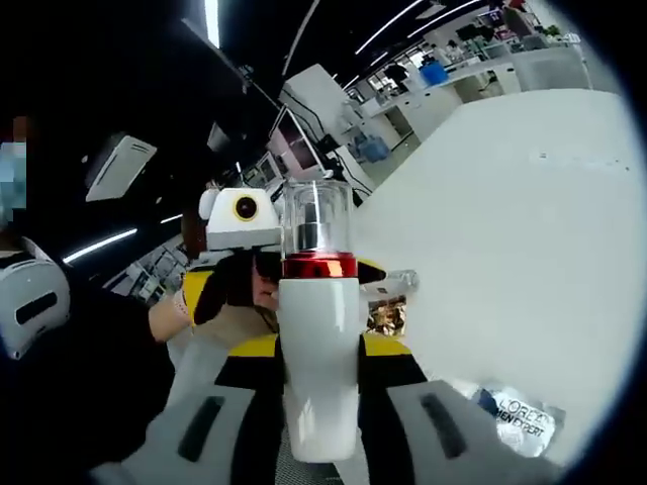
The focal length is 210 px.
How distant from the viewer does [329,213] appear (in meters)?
0.093

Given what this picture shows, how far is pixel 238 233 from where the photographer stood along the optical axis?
198 mm

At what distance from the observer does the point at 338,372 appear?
0.273 ft

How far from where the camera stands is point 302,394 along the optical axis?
0.082 m

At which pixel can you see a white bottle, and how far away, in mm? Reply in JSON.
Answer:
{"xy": [319, 375], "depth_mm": 82}

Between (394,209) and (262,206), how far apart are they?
14.02 inches

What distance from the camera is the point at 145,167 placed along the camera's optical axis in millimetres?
2332

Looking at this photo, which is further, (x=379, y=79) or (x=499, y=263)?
(x=379, y=79)

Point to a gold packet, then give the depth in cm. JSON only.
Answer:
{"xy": [385, 315], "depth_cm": 27.9}

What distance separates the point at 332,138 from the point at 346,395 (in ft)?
14.556

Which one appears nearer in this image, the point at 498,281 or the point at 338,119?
the point at 498,281

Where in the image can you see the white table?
(505,222)

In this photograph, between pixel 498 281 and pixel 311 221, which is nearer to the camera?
pixel 311 221

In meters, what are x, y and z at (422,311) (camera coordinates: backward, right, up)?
(-0.242, 0.129, -0.090)

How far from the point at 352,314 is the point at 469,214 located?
0.320m

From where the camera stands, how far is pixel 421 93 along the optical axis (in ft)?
6.219

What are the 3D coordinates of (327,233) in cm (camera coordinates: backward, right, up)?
(-9.2, 0.2, 0.3)

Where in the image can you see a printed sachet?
(517, 414)

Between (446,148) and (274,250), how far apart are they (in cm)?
59.7

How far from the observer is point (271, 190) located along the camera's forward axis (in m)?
1.559

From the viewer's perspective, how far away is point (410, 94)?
206.1 cm
